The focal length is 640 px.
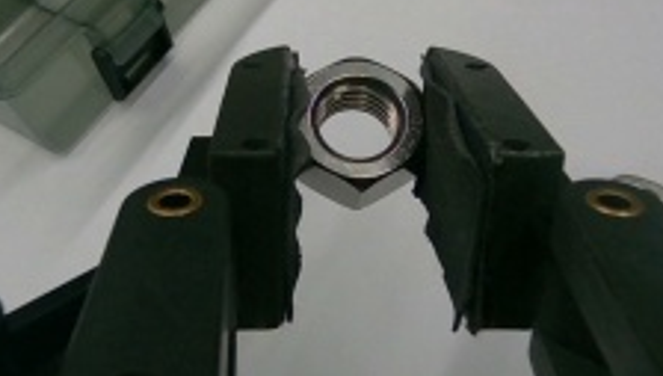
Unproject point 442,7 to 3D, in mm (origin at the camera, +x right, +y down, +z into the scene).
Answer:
(37, -60, 211)

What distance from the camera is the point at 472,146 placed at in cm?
8.8

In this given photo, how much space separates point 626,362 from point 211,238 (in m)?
0.043

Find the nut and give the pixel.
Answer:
[362, 128]

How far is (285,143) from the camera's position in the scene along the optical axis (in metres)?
0.086

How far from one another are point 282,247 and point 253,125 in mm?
17

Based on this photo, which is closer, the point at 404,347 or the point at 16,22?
the point at 404,347

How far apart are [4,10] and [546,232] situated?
0.222 metres

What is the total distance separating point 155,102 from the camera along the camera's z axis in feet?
0.672

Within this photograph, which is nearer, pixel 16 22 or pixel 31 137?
pixel 31 137

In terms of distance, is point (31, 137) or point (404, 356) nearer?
point (404, 356)

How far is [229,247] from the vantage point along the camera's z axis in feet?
0.233

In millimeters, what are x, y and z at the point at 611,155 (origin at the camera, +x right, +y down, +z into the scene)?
(75, -9, 174)

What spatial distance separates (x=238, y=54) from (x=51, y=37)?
0.062 metres

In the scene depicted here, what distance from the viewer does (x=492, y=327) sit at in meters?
0.091

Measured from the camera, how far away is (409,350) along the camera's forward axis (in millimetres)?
155

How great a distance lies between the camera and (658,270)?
0.067 metres

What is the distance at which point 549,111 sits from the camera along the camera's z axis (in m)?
0.184
